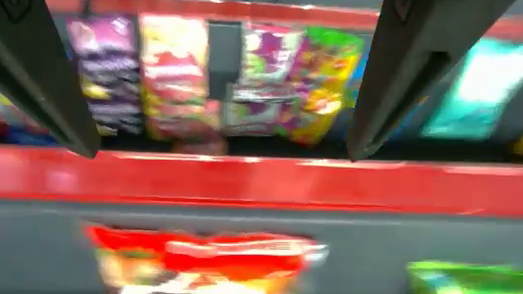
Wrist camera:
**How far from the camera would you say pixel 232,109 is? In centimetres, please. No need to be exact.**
roughly 65cm

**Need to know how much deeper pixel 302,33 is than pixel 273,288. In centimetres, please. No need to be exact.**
roughly 30cm

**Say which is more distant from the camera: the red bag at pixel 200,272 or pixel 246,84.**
pixel 246,84

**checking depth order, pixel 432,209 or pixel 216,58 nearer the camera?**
pixel 432,209

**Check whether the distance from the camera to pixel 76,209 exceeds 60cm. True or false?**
false

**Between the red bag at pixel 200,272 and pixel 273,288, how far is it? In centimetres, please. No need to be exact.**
roughly 6cm

